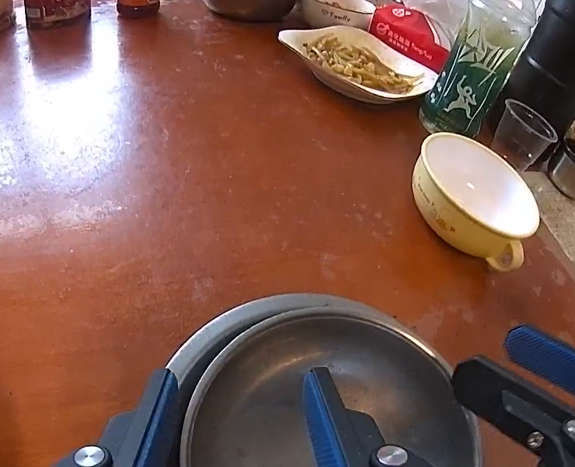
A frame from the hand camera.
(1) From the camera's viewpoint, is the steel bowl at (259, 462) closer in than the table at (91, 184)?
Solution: yes
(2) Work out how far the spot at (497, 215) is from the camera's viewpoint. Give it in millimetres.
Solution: 322
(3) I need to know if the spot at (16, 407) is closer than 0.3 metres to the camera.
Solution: yes
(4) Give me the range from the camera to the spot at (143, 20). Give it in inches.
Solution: 18.5
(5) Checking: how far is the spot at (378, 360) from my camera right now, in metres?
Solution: 0.162
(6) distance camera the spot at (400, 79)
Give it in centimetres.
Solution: 45.0
